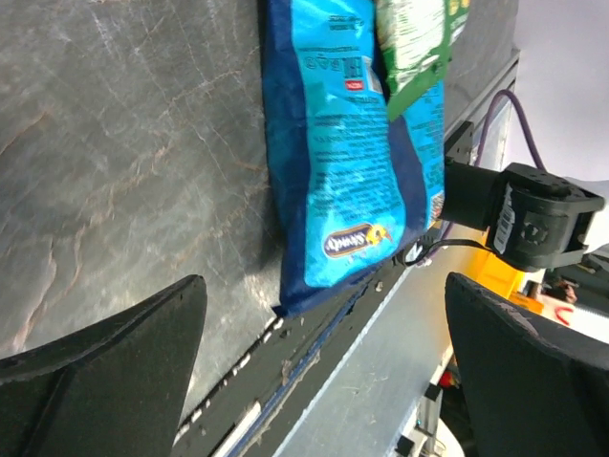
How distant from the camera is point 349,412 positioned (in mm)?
446

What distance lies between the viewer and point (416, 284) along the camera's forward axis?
0.505 m

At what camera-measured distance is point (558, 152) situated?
0.632m

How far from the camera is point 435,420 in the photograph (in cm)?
80.2

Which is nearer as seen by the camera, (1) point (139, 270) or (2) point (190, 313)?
(2) point (190, 313)

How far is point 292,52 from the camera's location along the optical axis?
0.189 meters

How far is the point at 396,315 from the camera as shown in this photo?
0.474 meters

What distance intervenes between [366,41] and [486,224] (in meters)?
0.253

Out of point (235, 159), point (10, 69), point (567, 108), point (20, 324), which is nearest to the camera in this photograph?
point (10, 69)

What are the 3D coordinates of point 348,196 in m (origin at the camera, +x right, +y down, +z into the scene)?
(0.023, -0.017, 0.213)

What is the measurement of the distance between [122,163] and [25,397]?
4.40 inches

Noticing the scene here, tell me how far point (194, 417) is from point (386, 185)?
0.563 ft

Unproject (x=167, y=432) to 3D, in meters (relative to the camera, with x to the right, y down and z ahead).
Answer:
(-0.037, 0.056, 0.115)

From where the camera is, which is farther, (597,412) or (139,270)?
(139,270)

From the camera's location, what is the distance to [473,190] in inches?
15.38

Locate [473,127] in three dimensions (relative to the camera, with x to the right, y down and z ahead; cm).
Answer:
(20.7, -12.3, 49.3)

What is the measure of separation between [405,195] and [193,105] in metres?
0.139

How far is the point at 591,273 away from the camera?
3.503 feet

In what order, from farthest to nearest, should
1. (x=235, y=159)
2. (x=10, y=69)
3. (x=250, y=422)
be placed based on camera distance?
1. (x=250, y=422)
2. (x=235, y=159)
3. (x=10, y=69)

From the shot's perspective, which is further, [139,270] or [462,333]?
[139,270]

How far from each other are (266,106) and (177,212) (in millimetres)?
69

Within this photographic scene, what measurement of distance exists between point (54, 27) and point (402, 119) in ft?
0.658

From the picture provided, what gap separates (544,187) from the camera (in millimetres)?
340
